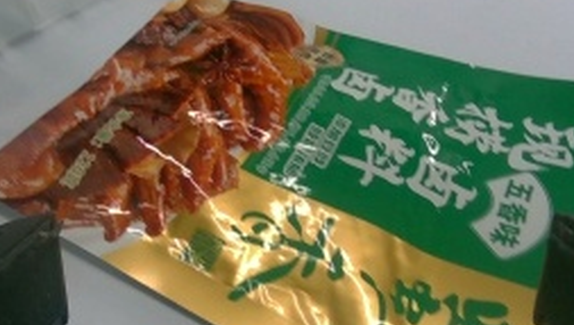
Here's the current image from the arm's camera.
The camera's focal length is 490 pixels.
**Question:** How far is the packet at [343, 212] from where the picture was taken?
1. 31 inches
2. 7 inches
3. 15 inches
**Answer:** 2

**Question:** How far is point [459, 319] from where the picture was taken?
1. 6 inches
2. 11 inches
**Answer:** 1

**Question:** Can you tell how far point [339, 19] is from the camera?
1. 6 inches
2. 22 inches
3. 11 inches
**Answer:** 3

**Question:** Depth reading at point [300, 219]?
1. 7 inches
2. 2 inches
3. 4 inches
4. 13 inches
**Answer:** 1

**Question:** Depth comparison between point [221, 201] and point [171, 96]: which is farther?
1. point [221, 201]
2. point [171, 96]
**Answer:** 2

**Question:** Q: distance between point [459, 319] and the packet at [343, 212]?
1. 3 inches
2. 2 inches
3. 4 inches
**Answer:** 2

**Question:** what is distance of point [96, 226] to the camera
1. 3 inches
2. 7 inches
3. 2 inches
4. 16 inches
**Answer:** 2

